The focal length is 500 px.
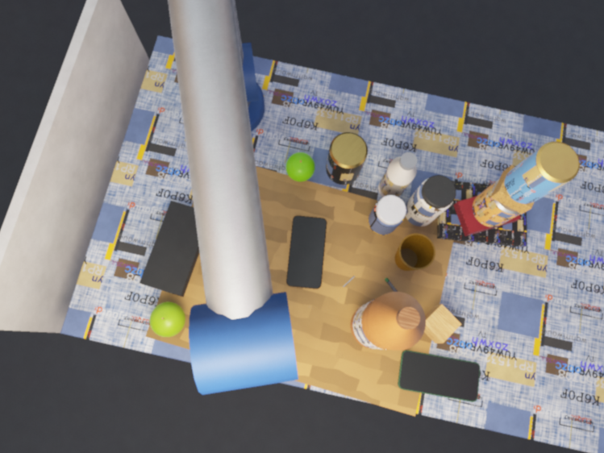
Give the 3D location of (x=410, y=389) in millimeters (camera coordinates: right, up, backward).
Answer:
(207, -311, -956)

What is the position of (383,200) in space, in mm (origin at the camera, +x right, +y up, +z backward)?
(153, 49, -943)

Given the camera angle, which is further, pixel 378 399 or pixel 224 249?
pixel 378 399

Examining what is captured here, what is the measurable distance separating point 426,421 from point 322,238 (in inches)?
38.01

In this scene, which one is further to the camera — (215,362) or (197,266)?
(197,266)

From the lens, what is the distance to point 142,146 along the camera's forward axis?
106.5 centimetres

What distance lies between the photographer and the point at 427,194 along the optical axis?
2.944ft

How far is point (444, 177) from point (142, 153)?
0.618m

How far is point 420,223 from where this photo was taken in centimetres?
101.0

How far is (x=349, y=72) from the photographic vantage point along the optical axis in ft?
6.366

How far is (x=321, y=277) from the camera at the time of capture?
1000 millimetres

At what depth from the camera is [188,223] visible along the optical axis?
39.38 inches

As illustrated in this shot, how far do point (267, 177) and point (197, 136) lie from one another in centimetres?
45.9

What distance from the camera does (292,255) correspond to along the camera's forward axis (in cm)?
100.9

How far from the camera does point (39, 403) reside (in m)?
1.642

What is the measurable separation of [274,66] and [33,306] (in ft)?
2.293

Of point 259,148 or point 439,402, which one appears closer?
point 439,402
